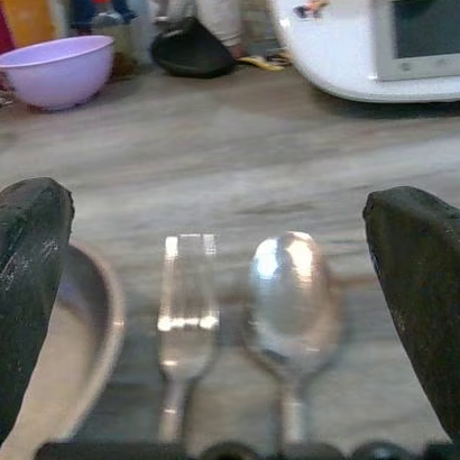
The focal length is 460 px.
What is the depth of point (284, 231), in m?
0.256
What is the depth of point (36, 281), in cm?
7.8
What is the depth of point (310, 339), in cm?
17.8
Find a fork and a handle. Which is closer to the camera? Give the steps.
Fork: at (187, 323), depth ≈ 20.1 cm
Handle: at (175, 392), depth ≈ 17.3 cm
Depths: 17.3 < 20.1
Answer: handle
